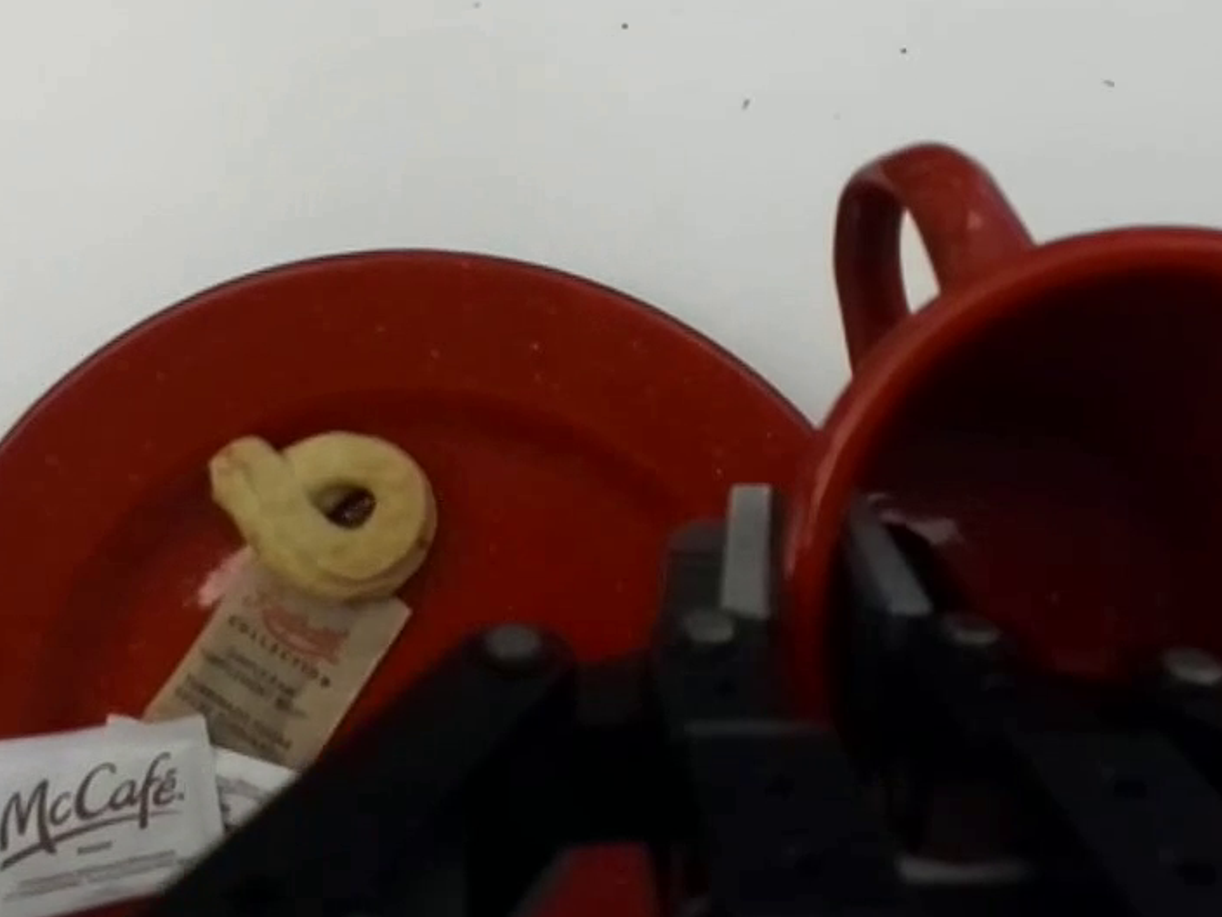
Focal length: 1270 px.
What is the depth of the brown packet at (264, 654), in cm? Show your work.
True span: about 4.2 cm
Endpoints: (208, 618), (348, 709)
Span in pixels = sqrt((348 - 208)^2 + (709 - 618)^2) = 167 px
Distance = focal length * true span / span in pixels = 1270 * 4.2 / 167 = 31.9 cm
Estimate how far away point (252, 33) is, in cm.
33.6
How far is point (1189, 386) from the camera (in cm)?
18.2
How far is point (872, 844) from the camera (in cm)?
9.2
